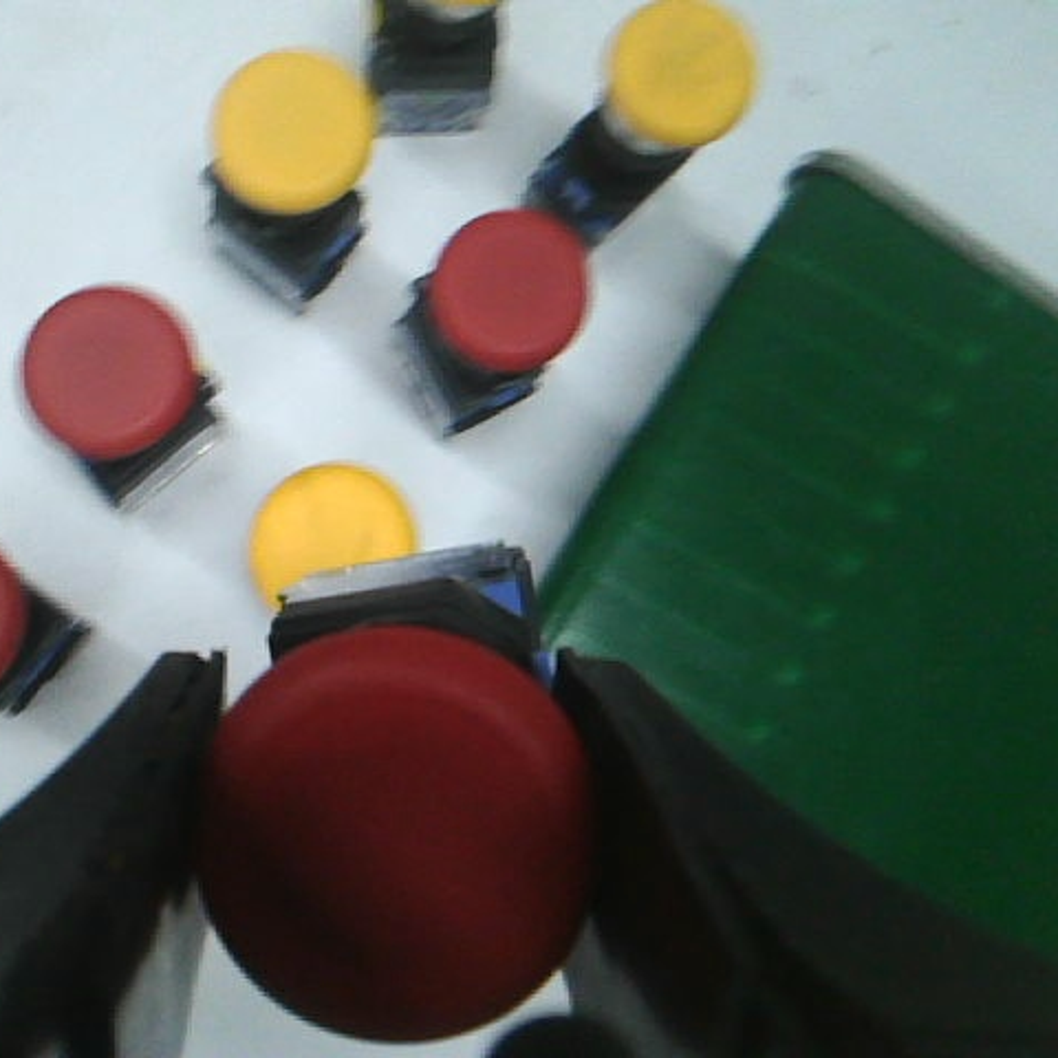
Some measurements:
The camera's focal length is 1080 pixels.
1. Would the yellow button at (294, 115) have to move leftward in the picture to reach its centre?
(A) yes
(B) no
B
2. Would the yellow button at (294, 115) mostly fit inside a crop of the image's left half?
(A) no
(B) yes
B
